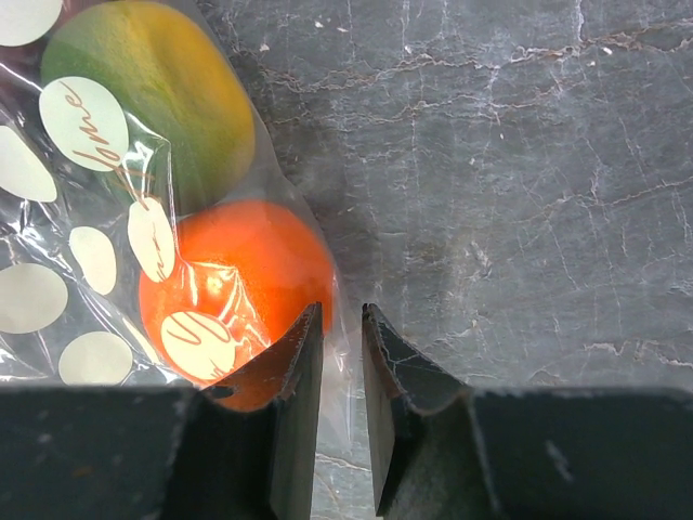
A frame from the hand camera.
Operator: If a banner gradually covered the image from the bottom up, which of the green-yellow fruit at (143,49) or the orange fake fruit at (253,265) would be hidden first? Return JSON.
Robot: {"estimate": "the orange fake fruit"}
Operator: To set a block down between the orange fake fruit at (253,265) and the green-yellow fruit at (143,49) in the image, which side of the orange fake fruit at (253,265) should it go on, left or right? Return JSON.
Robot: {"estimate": "left"}
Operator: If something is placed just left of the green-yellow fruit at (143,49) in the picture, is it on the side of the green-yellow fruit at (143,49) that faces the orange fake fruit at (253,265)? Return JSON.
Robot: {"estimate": "no"}
